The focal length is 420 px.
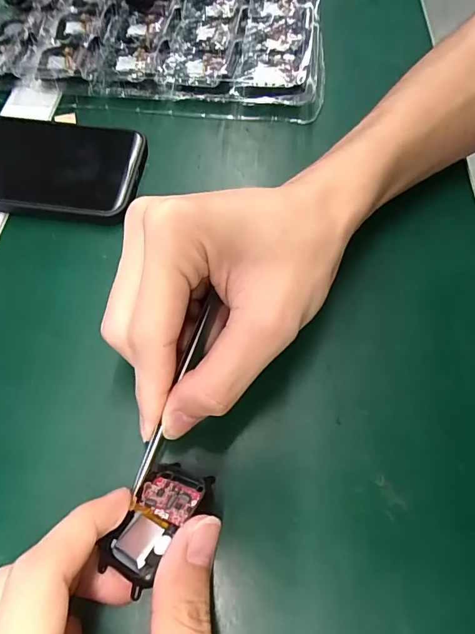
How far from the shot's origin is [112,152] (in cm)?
27.6

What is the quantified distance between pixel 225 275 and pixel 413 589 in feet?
0.48

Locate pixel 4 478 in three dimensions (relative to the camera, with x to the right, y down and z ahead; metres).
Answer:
(-0.106, 0.073, 0.192)

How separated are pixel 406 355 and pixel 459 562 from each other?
90mm

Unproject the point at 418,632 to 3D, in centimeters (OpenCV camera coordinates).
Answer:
(6.9, 12.0, 17.5)

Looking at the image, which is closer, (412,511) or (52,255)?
(412,511)

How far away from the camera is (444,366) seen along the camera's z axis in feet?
0.73

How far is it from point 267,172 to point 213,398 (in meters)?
0.19

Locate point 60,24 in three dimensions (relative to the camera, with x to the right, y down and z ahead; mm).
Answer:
(-151, -250, 339)

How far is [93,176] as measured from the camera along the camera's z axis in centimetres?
26.5

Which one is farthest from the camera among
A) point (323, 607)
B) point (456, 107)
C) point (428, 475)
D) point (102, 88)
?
point (102, 88)

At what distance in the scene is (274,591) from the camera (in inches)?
7.11

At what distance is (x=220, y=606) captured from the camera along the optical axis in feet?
0.58

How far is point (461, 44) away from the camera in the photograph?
26.4 centimetres

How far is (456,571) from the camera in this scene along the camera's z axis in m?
0.18

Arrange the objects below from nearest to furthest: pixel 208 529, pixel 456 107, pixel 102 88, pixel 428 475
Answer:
pixel 208 529
pixel 428 475
pixel 456 107
pixel 102 88

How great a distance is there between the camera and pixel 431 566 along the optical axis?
0.18 m

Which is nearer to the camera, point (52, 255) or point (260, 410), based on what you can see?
point (260, 410)

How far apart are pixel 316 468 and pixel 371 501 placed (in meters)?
0.03

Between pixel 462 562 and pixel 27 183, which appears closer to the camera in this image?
pixel 462 562

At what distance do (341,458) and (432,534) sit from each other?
0.149 ft

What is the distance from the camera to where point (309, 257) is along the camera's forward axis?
0.18 metres

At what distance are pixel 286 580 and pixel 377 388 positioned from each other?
0.309 ft
